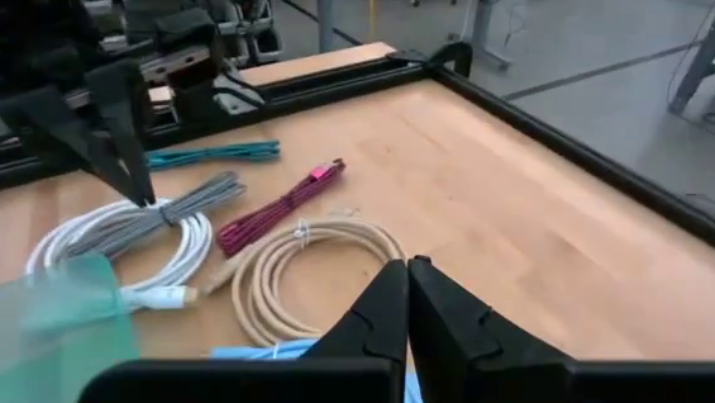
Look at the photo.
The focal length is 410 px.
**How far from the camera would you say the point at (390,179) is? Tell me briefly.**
About 0.468 m from the camera.

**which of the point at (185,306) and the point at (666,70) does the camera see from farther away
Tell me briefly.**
the point at (666,70)

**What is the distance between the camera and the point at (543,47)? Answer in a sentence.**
That's 3.133 m.

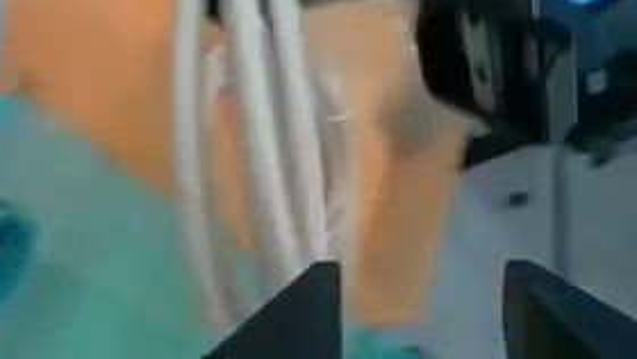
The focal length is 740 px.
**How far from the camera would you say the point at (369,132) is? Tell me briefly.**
About 0.532 m from the camera.

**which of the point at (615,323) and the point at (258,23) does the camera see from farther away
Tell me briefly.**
the point at (258,23)

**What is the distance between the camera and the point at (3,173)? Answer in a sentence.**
That's 0.317 m.

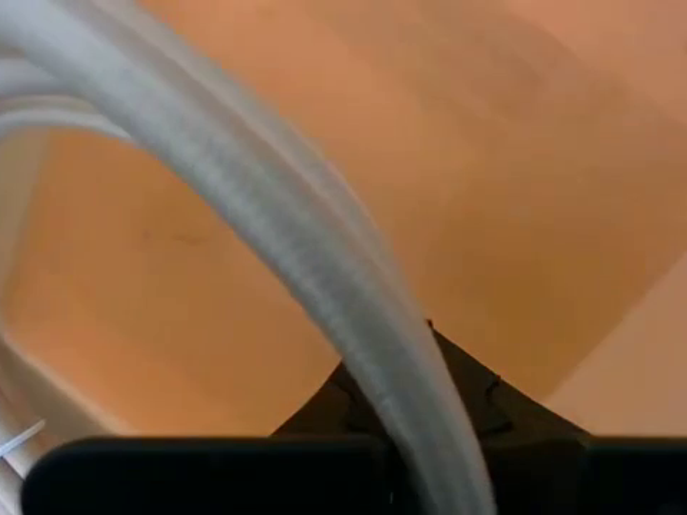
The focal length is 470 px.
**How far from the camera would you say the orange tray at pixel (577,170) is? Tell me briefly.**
About 0.104 m from the camera.

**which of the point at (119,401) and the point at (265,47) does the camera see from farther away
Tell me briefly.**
the point at (119,401)

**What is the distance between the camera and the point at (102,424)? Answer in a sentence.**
That's 0.156 m.

